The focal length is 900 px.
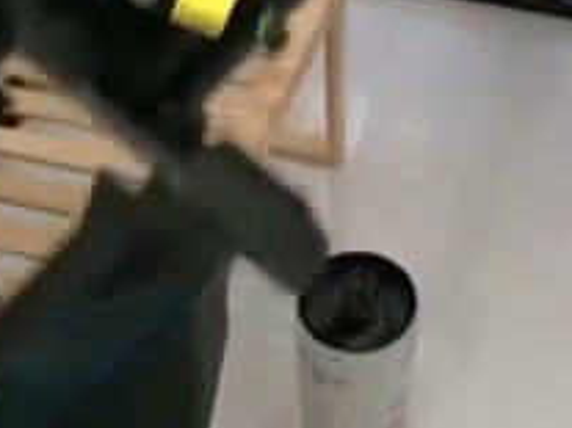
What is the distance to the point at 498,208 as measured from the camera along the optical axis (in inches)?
25.06

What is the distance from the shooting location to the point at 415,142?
0.684m

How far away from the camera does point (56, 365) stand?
8.1cm

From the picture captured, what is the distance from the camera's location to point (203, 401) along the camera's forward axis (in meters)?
0.103

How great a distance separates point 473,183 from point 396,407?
26.2cm

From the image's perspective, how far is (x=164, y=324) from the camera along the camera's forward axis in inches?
3.54

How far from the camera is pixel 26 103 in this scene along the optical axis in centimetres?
47.3

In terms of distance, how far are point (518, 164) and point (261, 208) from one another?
0.455 metres

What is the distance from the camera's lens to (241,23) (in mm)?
268

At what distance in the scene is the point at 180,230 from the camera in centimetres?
25.4

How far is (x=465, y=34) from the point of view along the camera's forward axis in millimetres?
766

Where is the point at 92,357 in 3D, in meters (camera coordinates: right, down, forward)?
(-0.016, 0.012, 0.081)

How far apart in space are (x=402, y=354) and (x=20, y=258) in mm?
183

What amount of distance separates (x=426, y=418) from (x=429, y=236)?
0.138 meters

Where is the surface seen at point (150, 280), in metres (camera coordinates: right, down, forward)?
(-0.037, 0.018, 0.263)

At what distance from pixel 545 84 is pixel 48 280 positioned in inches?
21.76

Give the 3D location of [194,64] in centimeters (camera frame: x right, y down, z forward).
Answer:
(-2.6, -4.5, 26.9)
